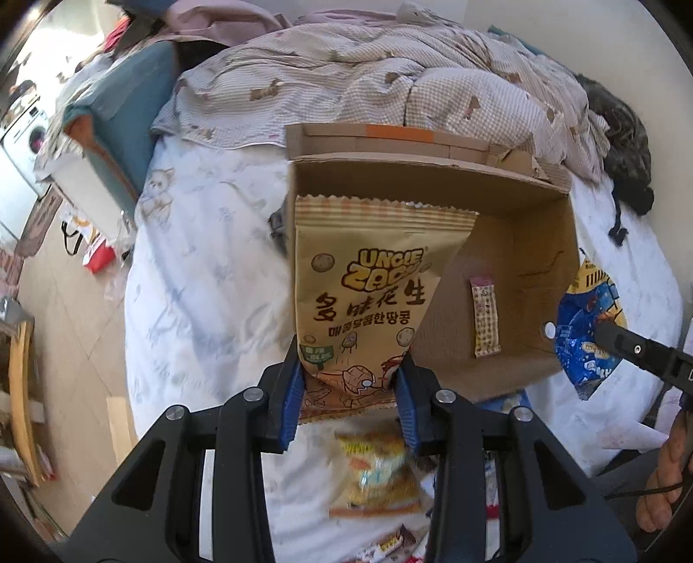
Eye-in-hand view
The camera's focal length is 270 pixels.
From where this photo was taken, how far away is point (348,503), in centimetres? Depth: 17.5 centimetres.
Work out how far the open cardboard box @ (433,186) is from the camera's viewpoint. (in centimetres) 22.0 centimetres.
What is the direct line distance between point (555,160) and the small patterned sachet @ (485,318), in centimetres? It comes to 43.1 centimetres.
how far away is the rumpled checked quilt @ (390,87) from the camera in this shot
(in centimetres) The rumpled checked quilt @ (390,87) sits about 39.2 centimetres away.
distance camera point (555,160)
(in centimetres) Estimated at 40.1 centimetres.
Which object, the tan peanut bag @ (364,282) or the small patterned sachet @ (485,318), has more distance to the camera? The small patterned sachet sits farther back.
